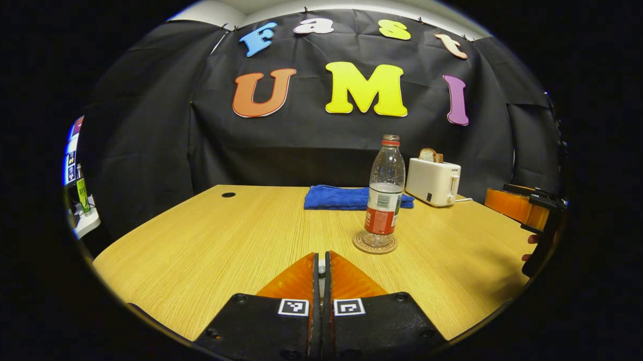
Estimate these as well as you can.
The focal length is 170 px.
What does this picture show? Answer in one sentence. A fisheye view over a gripper with orange fingers shows a wooden table with a bottle on a coaster, a folded blue cloth and a white toaster holding bread, in front of a black backdrop with colourful letters.
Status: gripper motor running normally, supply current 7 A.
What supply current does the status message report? 7 A
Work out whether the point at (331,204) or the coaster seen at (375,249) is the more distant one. point at (331,204)
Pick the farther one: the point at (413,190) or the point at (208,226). point at (413,190)
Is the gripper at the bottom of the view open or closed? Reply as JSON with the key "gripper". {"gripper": "closed"}
